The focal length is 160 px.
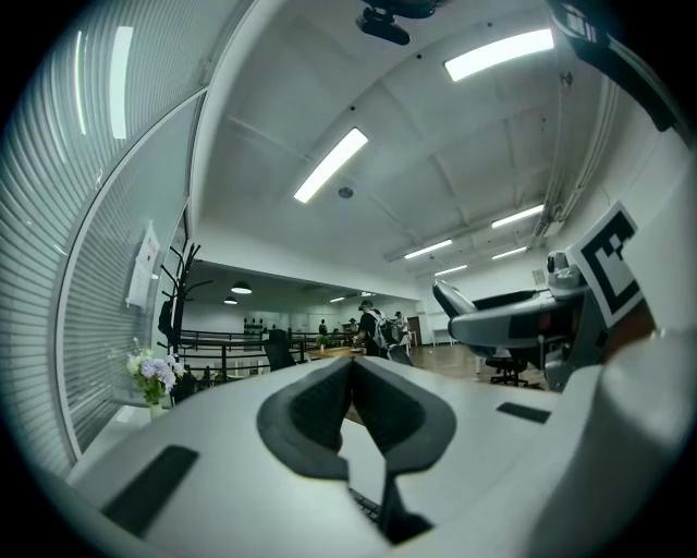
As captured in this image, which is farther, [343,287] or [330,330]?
[330,330]

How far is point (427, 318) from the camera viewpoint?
5795mm

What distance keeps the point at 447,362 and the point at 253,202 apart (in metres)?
5.605

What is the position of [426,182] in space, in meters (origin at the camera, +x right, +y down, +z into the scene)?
(1.509, -1.873, 2.773)

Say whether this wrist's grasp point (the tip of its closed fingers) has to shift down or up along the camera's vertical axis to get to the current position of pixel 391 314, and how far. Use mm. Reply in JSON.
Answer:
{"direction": "down", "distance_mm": 1202}

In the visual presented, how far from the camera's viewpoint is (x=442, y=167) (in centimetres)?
240.6

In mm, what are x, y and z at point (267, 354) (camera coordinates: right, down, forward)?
(-1139, 1068, 2031)

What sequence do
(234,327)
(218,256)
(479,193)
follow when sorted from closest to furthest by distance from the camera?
(218,256), (479,193), (234,327)

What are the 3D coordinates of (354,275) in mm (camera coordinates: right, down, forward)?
(137, -78, 4180)

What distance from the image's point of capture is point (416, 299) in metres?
6.062

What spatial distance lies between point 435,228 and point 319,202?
10.409ft

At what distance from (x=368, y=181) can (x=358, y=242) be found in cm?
195.5

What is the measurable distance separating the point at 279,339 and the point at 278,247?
163.1cm

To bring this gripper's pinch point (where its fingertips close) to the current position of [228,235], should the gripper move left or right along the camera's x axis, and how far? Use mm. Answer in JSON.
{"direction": "left", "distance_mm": 1978}

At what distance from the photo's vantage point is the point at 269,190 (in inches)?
100.59

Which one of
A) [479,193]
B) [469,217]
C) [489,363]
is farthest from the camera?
[469,217]

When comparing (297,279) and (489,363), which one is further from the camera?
(297,279)

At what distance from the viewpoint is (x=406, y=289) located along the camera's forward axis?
6.058 m

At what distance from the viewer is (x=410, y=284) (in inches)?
248.45

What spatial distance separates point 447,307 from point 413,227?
444.8cm

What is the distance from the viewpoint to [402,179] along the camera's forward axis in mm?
2707

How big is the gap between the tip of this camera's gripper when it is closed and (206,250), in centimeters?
290.9

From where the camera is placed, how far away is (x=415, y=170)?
8.266 feet

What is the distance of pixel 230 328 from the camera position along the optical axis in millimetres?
4335

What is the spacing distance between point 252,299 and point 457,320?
5002 mm

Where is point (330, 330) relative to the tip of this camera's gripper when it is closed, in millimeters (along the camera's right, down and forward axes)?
(-624, 1692, 5169)

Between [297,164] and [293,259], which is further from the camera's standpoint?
[293,259]
